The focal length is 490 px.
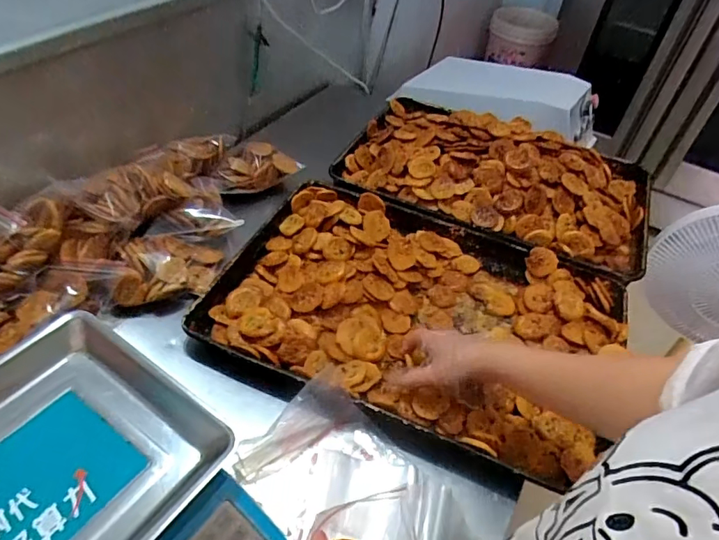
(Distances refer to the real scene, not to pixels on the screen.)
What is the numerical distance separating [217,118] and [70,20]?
1.088 ft

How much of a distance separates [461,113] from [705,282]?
23.08 inches

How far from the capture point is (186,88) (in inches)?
38.33

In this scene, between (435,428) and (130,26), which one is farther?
(130,26)

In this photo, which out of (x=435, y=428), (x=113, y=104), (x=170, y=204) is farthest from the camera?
(x=113, y=104)

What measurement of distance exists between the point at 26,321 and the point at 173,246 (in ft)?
0.739

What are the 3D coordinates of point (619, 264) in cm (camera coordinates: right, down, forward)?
(47.1, -1.1, 89.3)

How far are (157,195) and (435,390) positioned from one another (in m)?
0.530

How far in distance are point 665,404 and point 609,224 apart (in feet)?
1.917

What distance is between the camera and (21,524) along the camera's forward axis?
1.446 ft

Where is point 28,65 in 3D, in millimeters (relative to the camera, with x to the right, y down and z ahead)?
(-474, -292, 704)

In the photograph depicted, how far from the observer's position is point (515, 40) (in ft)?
7.035

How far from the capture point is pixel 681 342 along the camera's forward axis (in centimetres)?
115.4

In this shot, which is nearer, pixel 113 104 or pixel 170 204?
pixel 170 204

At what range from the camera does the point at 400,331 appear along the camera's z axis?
761mm

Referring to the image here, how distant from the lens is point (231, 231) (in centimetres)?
86.1

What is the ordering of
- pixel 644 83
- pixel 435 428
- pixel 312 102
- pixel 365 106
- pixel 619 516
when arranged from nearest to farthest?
pixel 619 516
pixel 435 428
pixel 312 102
pixel 365 106
pixel 644 83

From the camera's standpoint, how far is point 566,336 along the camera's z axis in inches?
29.37

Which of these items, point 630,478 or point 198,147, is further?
point 198,147

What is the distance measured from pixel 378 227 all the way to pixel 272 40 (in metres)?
0.530

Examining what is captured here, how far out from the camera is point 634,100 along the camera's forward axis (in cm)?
190.5

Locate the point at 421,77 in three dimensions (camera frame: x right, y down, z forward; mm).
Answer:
(181, -558, 1424)

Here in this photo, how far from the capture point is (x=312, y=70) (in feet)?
4.018
